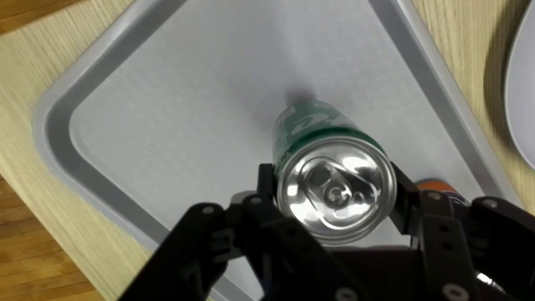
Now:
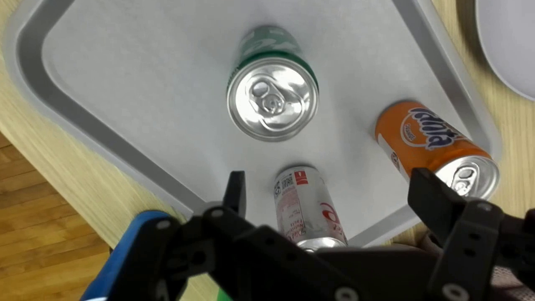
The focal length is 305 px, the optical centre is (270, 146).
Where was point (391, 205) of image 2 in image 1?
hidden
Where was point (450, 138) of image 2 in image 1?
hidden
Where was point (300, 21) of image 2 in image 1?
[328, 103]
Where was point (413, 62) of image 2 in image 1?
[440, 144]
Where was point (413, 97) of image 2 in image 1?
[440, 176]
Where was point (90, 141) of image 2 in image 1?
[108, 210]
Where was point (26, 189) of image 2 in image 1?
[28, 220]
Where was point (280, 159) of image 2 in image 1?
hidden
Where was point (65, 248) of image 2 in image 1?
[61, 282]
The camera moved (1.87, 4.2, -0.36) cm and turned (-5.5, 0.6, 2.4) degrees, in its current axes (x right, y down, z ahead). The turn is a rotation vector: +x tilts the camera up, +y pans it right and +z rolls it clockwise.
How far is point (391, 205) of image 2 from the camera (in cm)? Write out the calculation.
Same point in image 1: hidden, so can't triangulate
Depth by eye ≈ 36.4 cm
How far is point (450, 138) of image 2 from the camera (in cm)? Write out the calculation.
Same point in image 1: hidden, so can't triangulate
Depth by eye ≈ 22.8 cm
